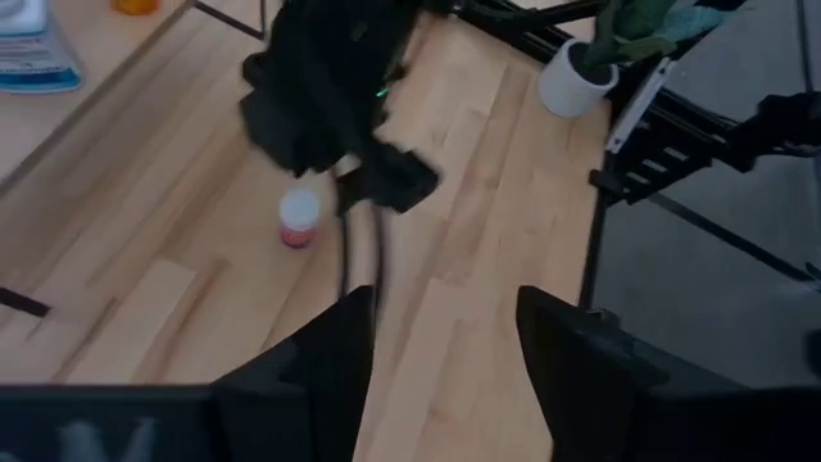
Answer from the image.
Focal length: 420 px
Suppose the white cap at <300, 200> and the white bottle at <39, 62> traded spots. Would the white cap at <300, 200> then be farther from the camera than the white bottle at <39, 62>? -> no
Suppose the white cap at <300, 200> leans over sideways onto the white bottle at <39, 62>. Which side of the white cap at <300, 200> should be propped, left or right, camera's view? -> left
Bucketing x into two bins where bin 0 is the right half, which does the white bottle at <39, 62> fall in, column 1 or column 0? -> column 1
